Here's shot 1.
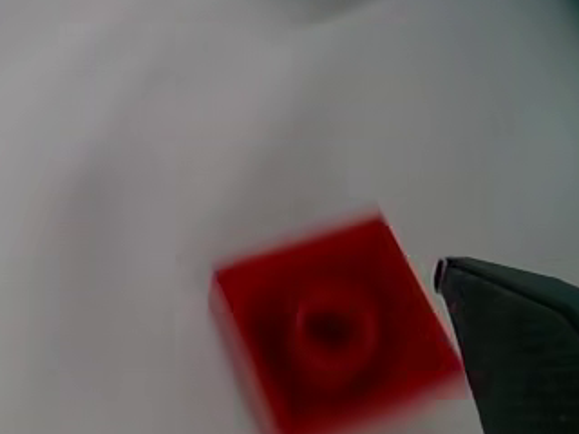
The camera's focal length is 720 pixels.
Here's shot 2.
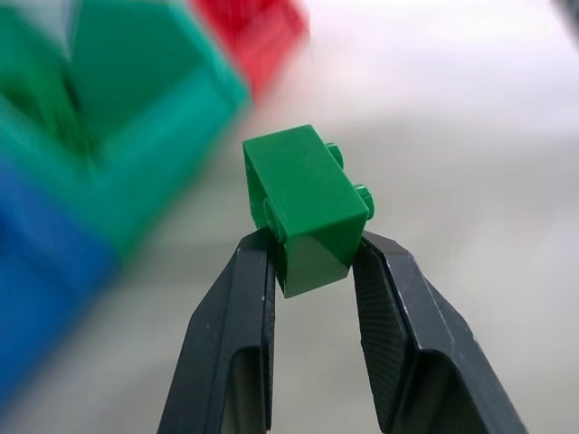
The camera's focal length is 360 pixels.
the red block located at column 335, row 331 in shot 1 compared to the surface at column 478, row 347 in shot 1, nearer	surface at column 478, row 347 in shot 1
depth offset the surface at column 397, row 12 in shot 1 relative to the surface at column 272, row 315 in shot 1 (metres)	0.051
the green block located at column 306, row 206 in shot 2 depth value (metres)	0.081
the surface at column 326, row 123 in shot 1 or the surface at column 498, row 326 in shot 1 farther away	surface at column 326, row 123 in shot 1
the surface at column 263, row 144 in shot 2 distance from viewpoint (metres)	0.096
